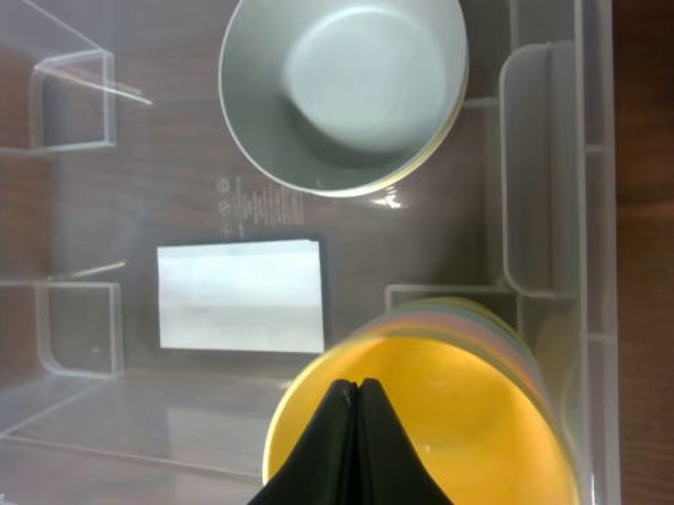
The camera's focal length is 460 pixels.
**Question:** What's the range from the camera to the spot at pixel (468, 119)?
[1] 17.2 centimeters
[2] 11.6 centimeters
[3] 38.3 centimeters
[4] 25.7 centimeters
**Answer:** [4] 25.7 centimeters

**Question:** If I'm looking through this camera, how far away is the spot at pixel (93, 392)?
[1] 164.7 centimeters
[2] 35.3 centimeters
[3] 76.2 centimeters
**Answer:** [2] 35.3 centimeters

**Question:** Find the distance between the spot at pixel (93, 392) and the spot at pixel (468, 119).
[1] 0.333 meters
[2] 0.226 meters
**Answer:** [1] 0.333 meters

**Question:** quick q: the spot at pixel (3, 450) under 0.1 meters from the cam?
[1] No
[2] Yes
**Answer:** [1] No

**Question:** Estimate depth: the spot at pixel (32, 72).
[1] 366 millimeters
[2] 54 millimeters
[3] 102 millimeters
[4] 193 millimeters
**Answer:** [1] 366 millimeters

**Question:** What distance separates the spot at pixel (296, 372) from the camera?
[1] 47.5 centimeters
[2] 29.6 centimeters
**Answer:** [2] 29.6 centimeters

